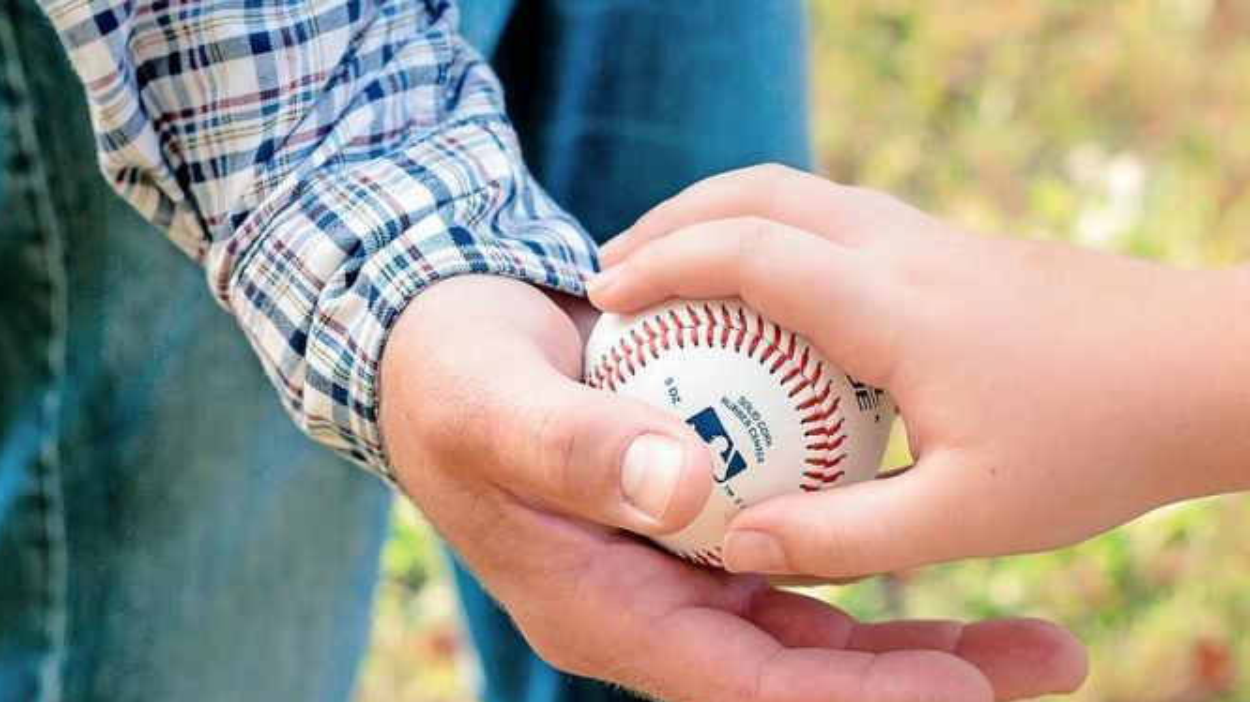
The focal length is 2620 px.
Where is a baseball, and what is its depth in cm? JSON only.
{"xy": [742, 404], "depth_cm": 60.3}
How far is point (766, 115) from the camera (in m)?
0.73
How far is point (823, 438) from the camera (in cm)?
60.7
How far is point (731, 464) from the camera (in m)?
0.60
